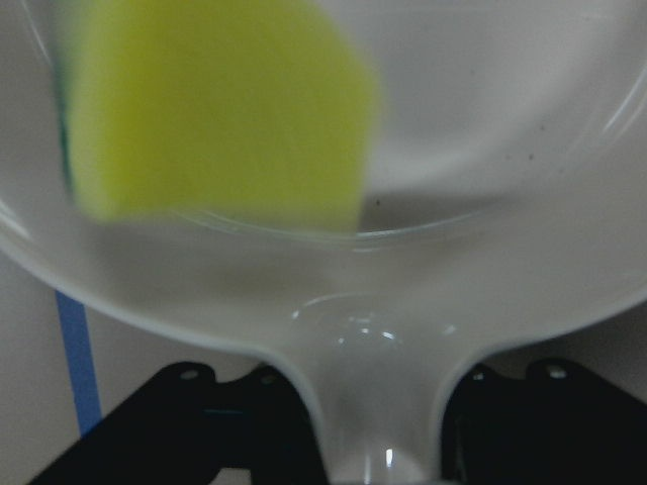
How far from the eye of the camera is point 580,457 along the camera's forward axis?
0.09 metres

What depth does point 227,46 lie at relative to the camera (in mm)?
145

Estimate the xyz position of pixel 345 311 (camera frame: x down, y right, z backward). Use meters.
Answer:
(0.020, 0.005, -0.136)

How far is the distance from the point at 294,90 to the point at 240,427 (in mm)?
102

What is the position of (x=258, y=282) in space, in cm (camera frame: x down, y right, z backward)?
(1.3, -2.2, -14.6)

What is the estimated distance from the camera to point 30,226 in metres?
0.14

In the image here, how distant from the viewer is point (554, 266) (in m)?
0.14

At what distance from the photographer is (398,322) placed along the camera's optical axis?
13.2cm

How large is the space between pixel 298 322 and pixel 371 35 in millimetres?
92

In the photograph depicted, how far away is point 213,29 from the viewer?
144 mm

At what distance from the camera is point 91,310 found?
0.565 ft

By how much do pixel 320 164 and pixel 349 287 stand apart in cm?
4.2

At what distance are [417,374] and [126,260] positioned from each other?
9.2cm

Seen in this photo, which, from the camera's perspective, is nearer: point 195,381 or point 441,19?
point 195,381

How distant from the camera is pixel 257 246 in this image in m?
0.15

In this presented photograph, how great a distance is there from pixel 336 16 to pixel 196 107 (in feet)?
0.17

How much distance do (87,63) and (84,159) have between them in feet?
0.10

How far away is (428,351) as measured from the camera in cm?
12.4

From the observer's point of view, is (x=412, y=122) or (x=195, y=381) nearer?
(x=195, y=381)

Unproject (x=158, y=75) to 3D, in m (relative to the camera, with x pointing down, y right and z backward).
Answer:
(-0.052, -0.053, -0.145)
